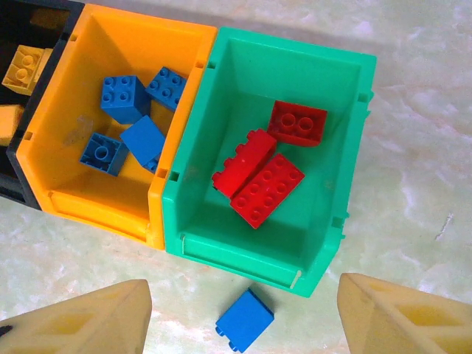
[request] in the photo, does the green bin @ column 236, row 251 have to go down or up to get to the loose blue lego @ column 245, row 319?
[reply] down
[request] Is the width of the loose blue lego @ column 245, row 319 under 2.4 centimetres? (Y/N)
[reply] N
